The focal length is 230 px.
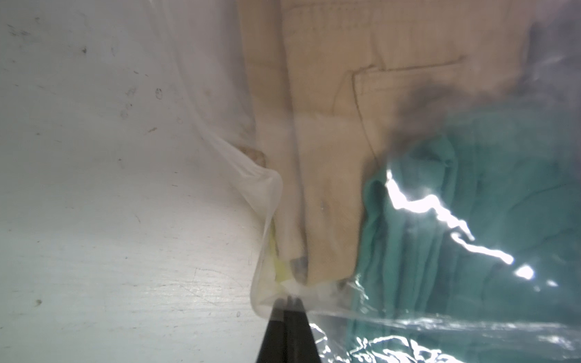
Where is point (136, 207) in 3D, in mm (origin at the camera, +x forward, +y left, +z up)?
(136, 90, -14)

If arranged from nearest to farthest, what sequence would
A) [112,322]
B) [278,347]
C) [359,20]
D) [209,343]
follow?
1. [278,347]
2. [359,20]
3. [112,322]
4. [209,343]

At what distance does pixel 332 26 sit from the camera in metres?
0.117

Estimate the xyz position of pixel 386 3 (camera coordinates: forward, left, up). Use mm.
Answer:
(116, -48, 84)

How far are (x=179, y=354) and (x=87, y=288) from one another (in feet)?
0.233

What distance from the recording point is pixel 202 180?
0.489ft

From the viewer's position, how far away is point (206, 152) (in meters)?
0.148

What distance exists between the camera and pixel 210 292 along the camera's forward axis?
161mm

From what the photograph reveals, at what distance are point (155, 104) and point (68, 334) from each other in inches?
5.15

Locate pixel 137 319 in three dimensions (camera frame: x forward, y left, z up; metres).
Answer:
(0.143, 0.094, -0.080)

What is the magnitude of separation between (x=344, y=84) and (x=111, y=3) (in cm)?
12.8

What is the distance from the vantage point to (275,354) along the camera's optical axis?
66 millimetres

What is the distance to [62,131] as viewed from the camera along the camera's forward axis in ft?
0.388

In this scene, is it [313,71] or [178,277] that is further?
[178,277]

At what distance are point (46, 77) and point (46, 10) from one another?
1.17 inches

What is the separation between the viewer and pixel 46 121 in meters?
0.115

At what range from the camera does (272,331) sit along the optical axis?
0.246ft

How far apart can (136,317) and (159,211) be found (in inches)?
2.47

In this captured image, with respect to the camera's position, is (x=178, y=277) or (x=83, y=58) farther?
(x=178, y=277)

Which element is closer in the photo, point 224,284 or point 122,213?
point 122,213

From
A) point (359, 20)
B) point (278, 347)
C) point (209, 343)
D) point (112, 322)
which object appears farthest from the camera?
point (209, 343)

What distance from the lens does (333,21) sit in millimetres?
116

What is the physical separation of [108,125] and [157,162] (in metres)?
0.030
